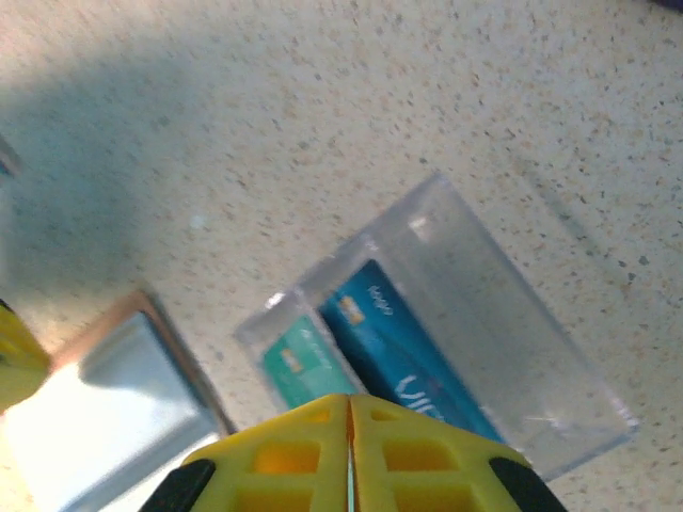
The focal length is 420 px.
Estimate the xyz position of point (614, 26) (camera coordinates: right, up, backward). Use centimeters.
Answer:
(13.2, 11.4, -20.1)

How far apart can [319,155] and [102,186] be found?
12.8 cm

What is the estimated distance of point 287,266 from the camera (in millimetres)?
214

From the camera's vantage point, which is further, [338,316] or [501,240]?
[501,240]

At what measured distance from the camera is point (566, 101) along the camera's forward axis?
0.658ft

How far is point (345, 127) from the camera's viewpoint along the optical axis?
0.716ft

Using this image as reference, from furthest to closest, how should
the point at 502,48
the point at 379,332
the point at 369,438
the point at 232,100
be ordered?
the point at 232,100, the point at 502,48, the point at 379,332, the point at 369,438

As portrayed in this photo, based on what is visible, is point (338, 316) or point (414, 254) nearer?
point (338, 316)

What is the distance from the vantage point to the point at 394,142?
8.38 inches

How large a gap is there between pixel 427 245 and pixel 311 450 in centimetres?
14.7

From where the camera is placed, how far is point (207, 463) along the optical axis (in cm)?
6.2

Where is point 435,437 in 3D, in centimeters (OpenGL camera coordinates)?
(1.6, -3.0, -7.0)

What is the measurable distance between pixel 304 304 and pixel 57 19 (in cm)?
25.3

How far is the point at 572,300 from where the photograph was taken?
0.622ft

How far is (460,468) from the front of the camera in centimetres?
6.1

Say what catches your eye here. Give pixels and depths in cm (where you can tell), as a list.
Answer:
- green card (305, 368): 17.3 cm
- clear box (512, 352)
- blue card (406, 352): 15.3 cm

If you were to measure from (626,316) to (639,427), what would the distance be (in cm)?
4.8

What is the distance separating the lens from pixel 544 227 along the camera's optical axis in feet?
0.641
